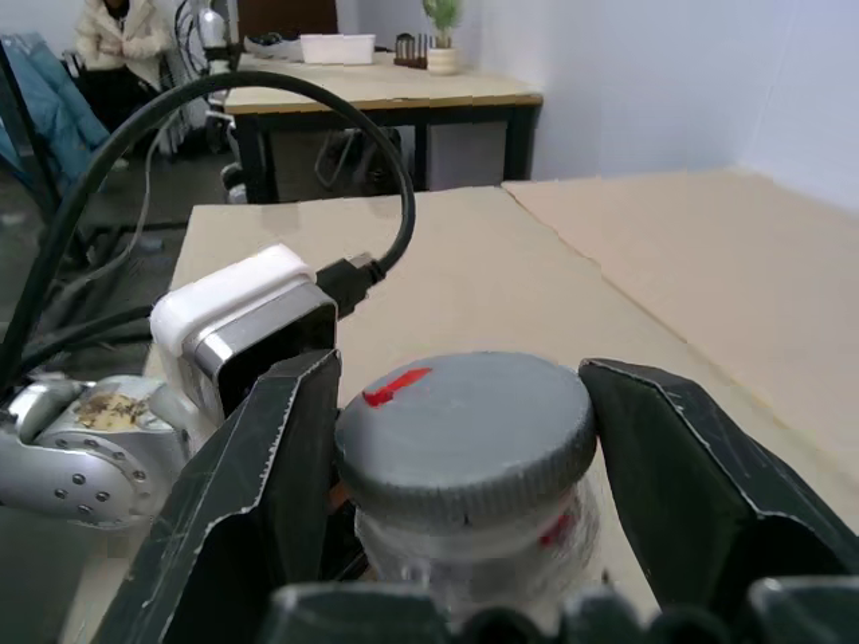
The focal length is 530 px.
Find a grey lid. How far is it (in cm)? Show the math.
Pixel: (481, 442)
Edges: (336, 455), (592, 424)
Span in pixels = sqrt((592 - 336)**2 + (455 - 424)**2) = 258 px
Actual span ~ 4.4 cm
Depth = focal length * actual span / span in pixels = 530 * 4.4 / 258 = 9.0 cm
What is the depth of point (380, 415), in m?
0.096
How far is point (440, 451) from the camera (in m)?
0.084
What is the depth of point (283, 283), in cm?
14.5
